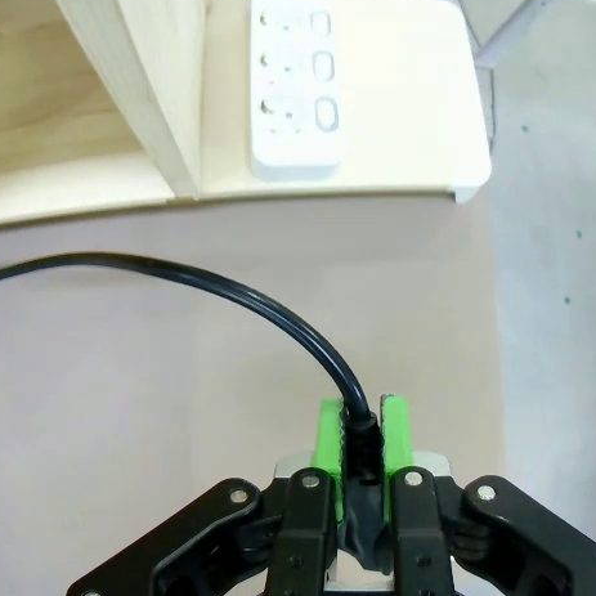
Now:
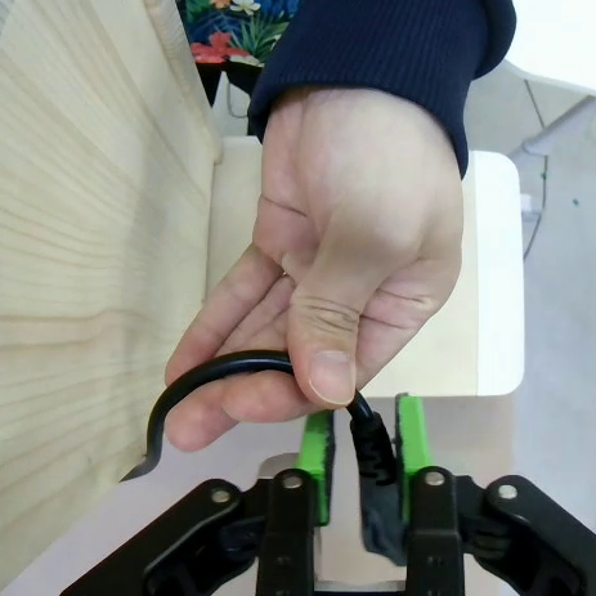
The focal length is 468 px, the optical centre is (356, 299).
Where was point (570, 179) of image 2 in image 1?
[518, 107]
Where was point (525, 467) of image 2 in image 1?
[504, 386]
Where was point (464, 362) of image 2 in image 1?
[432, 153]
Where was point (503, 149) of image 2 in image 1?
hidden
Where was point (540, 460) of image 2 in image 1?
[517, 378]
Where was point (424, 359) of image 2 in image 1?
[395, 150]
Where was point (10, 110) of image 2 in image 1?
out of view
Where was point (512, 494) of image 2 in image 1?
on the gripper
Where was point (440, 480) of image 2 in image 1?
on the gripper
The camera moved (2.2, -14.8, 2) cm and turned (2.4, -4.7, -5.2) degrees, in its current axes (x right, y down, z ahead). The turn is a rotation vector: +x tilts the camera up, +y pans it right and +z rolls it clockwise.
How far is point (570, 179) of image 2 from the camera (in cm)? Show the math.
Match in image 1: (518, 107)
Lens distortion: too large to triangulate
Estimated depth ≈ 145.4 cm
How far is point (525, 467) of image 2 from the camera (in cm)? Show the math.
Match in image 1: (504, 386)
Lens distortion: too large to triangulate
Estimated depth ≈ 135.9 cm
